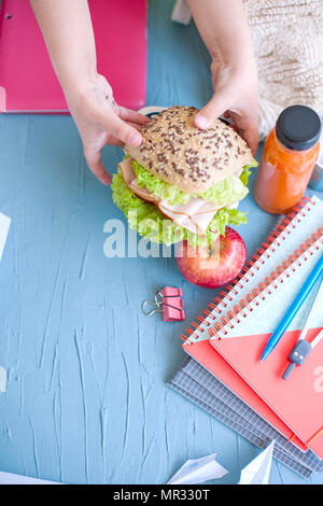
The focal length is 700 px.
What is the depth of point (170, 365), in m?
0.70
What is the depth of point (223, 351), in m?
0.66
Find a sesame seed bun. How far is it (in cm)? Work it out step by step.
Pixel: (190, 150)
Edge pixels: (127, 144), (251, 160)
Size in pixels = sqrt((251 - 127)**2 + (160 - 144)**2) = 125 px
Physical size ~ 11.4 cm
Distance = focal length * physical size / size in pixels = 700 * 11.4 / 125 = 63.8 cm
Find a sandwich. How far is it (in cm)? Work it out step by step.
Pixel: (183, 179)
Edge pixels: (128, 222), (239, 136)
Size in pixels = sqrt((239 - 128)**2 + (222 - 136)**2) = 140 px
Physical size ~ 13.0 cm
Distance = focal length * physical size / size in pixels = 700 * 13.0 / 140 = 65.0 cm
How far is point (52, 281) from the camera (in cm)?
73.6
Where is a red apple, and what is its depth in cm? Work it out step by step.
Pixel: (212, 261)
Edge pixels: (180, 270), (246, 250)
Size in pixels = sqrt((246 - 180)**2 + (270 - 250)**2) = 69 px
Physical size ~ 6.9 cm
Distance = focal length * physical size / size in pixels = 700 * 6.9 / 69 = 70.0 cm
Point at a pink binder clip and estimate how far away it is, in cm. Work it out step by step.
Pixel: (167, 304)
Edge pixels: (141, 305), (182, 304)
Size in pixels = sqrt((182 - 141)**2 + (305 - 304)**2) = 41 px
Physical size ~ 4.2 cm
Distance = focal length * physical size / size in pixels = 700 * 4.2 / 41 = 71.7 cm
